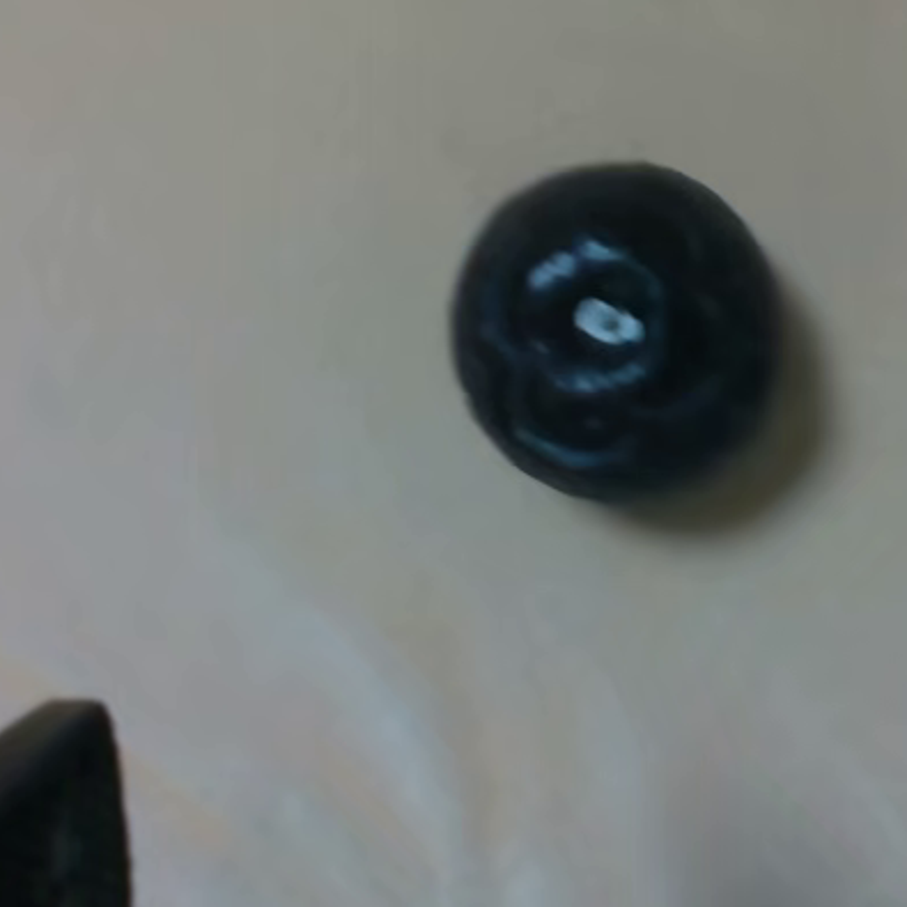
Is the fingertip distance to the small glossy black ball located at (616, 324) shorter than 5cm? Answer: no
